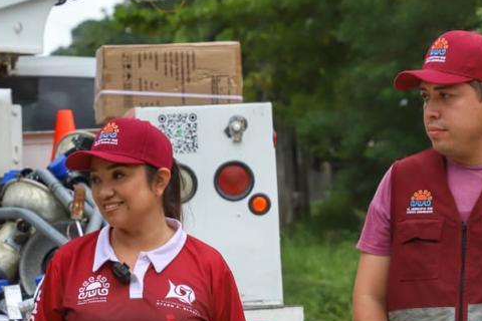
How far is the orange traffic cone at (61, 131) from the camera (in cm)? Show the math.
Endpoints: (62, 108), (54, 159)
Real span ≈ 25.9 cm
Span in the image = √((62 − 54)² + (159 − 108)²) = 52 px
Focal length ≈ 1410 px
Distance from the camera = focal length × real span / span in the image = 1410 × 25.9 / 52 = 702.3 cm
